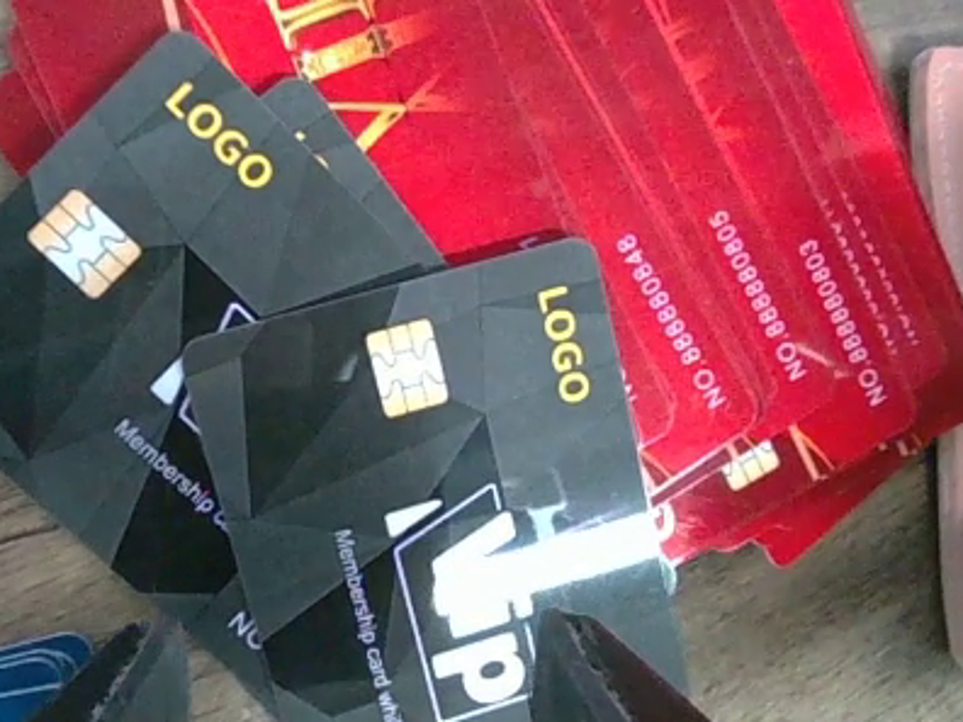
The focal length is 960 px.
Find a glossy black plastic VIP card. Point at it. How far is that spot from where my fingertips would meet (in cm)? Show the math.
Where the fingertips would meet: at (363, 676), depth ≈ 9.5 cm
Glossy black plastic VIP card: at (421, 441), depth ≈ 12.1 cm
Ahead = object depth - fingertip depth = 12.1 - 9.5 = 2.6 cm
Right of the fingertips ≈ 0.8 cm
Down from the fingertips ≈ -2.1 cm
Straight-line distance = √(ahead² + right² + down²) = √(2.6² + 0.8² + (-2.1)²) = 3.4 cm
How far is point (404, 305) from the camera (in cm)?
12.0
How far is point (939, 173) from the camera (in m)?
0.157
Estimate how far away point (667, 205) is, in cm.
13.1
